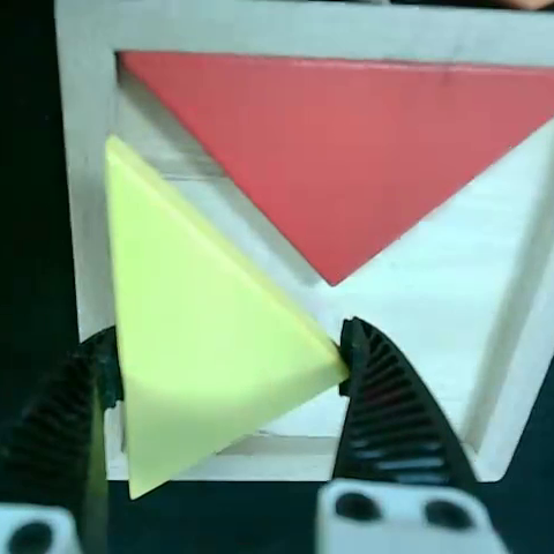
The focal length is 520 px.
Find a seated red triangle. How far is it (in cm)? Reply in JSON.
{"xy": [344, 140], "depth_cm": 12.9}
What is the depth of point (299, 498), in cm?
18.8
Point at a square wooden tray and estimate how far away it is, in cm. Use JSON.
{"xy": [84, 174], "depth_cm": 13.0}
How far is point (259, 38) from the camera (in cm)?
11.8
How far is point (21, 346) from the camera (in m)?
0.155
